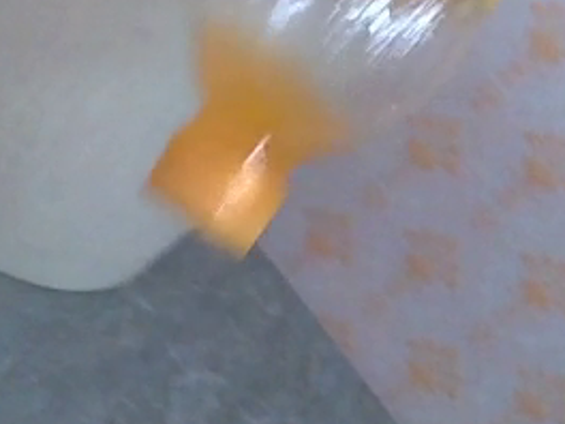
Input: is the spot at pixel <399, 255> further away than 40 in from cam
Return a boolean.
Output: false
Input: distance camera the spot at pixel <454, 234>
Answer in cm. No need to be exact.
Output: Roughly 68 cm.
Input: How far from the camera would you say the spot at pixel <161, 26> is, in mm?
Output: Roughly 387 mm from the viewpoint.
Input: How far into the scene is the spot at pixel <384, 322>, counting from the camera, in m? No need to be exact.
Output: 0.72 m, roughly.
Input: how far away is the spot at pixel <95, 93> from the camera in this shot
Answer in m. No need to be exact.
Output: Looks like 0.41 m.
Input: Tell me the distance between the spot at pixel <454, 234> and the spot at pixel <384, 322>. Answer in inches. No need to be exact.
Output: The distance is about 4 in.
